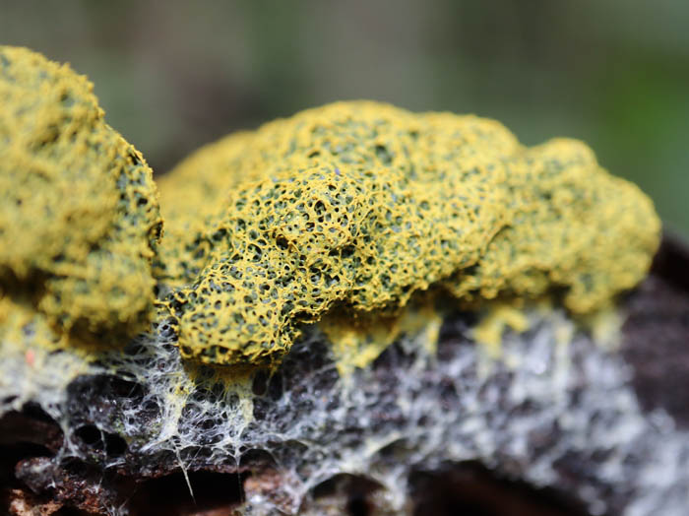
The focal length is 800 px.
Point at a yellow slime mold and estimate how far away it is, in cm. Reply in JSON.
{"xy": [384, 224], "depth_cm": 5.9}
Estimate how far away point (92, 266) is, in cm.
5.1
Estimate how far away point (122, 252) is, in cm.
5.3
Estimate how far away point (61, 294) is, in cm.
5.1
